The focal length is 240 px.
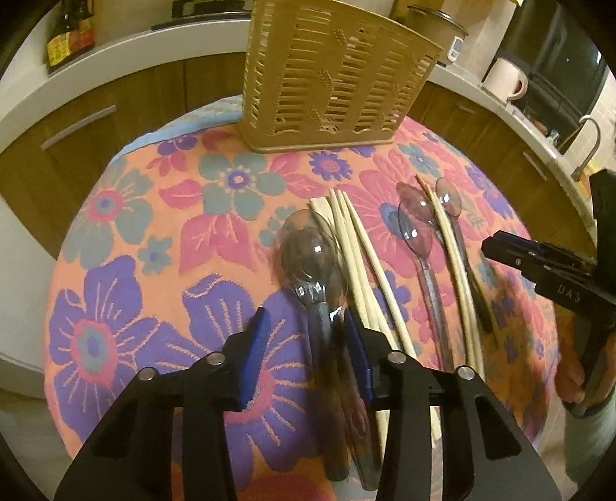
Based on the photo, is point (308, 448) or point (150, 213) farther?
point (150, 213)

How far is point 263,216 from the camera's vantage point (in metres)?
0.163

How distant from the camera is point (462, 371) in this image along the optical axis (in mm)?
64

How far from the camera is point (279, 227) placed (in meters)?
0.161

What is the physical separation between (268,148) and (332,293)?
14.2 cm

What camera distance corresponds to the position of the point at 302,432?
0.102 metres

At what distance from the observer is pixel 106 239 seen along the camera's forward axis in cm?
12.3

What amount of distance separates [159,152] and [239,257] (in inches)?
5.48

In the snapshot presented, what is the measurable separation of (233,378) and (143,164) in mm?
196

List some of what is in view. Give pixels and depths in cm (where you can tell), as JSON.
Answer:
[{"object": "tan slotted utensil basket", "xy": [330, 73], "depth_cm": 14.6}, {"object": "floral cloth", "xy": [127, 269], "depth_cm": 12.0}, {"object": "kettle", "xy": [504, 77]}, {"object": "kitchen counter", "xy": [127, 58]}]

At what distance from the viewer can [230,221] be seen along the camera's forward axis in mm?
155

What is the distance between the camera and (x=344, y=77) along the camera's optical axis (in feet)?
0.499

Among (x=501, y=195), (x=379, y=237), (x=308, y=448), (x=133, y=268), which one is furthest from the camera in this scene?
(x=501, y=195)

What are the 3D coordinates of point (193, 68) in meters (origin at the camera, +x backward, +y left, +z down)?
(-0.220, 0.158, -0.259)

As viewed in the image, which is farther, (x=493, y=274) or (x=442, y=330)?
(x=493, y=274)

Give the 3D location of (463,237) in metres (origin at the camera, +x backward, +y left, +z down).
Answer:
(-0.204, -0.160, -0.019)

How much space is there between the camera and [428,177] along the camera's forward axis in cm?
24.3

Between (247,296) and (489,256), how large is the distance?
20.5cm
